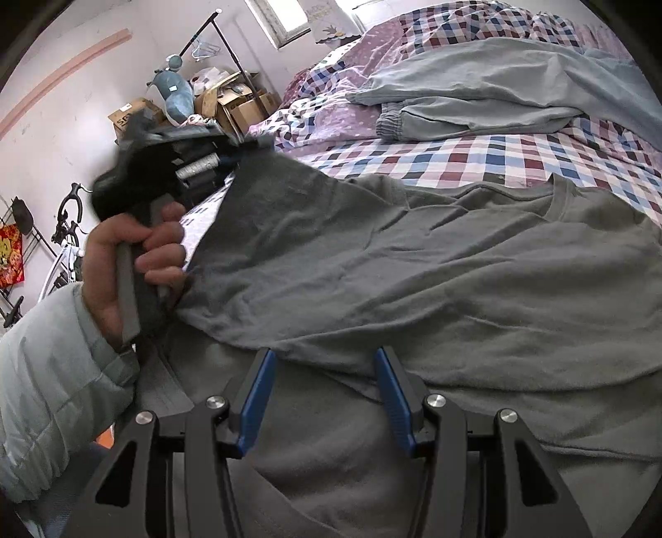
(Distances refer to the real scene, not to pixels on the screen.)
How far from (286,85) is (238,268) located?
151.6 cm

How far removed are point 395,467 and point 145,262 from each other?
201mm

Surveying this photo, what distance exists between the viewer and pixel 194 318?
0.611 feet

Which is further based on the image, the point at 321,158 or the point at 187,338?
the point at 321,158

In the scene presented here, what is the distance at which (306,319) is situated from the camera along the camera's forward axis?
0.487ft

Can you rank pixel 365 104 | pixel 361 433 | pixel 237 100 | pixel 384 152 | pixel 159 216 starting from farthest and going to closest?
pixel 237 100 > pixel 365 104 > pixel 384 152 > pixel 159 216 > pixel 361 433

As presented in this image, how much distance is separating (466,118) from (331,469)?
489mm

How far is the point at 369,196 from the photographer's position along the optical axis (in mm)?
212

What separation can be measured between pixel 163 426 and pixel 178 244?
15.4 cm

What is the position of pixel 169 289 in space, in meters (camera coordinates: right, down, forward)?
(-0.121, 0.001, 0.170)

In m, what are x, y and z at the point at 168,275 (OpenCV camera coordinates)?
(-0.119, -0.010, 0.166)

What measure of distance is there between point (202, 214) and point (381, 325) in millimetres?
582

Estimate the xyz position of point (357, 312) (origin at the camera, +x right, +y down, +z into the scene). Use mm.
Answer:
(16, 13, 136)

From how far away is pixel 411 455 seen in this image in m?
0.062

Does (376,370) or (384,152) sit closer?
(376,370)

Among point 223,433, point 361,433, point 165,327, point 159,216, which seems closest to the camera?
point 223,433

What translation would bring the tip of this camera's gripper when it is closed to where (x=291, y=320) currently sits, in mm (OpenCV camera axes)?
(-22, -17, 24)

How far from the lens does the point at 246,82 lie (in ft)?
3.545

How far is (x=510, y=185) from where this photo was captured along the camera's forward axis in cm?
19.0

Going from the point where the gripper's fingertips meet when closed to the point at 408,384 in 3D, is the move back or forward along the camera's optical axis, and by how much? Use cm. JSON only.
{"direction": "back", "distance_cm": 4.6}

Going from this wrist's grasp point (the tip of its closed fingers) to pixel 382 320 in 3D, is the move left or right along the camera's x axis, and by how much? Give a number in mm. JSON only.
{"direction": "right", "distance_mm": 28}

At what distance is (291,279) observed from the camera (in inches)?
7.20

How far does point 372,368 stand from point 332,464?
0.162ft

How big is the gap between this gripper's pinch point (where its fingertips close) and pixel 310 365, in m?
0.011

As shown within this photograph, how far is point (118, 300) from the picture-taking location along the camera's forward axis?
15.0cm

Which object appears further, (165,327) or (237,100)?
(237,100)

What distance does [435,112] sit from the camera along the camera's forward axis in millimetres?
343
